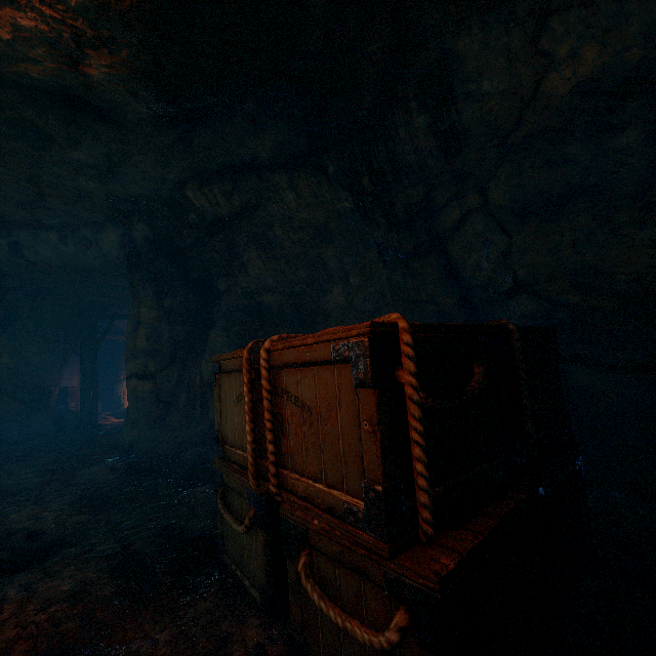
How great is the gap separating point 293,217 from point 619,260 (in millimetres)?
4916

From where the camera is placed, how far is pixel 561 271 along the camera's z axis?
3.89m

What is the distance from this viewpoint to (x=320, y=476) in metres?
1.62

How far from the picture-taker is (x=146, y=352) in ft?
23.1

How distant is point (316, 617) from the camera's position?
163 centimetres

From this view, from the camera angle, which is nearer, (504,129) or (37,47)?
(37,47)

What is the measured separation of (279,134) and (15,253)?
7287 mm

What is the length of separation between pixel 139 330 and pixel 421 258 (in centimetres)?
606

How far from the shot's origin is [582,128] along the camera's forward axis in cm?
378

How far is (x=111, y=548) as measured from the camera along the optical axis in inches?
116

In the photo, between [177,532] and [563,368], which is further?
[563,368]

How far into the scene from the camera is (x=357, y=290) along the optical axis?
6.85 m

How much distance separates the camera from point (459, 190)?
5.05 metres

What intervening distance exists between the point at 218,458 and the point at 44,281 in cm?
971

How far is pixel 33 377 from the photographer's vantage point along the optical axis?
10.5m

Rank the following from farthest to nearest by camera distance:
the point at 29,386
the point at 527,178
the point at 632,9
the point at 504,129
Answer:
the point at 29,386
the point at 527,178
the point at 504,129
the point at 632,9

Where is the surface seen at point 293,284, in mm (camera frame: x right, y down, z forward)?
(-749, -950, 7156)

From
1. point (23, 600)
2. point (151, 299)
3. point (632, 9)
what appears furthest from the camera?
point (151, 299)

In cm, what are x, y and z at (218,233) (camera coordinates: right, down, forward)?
(-225, -195, 675)

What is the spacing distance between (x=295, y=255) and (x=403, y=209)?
2.43 m

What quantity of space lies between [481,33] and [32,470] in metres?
9.79

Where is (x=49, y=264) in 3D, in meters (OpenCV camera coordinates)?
(-6.84, -1.55, 8.06)

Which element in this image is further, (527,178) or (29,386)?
(29,386)
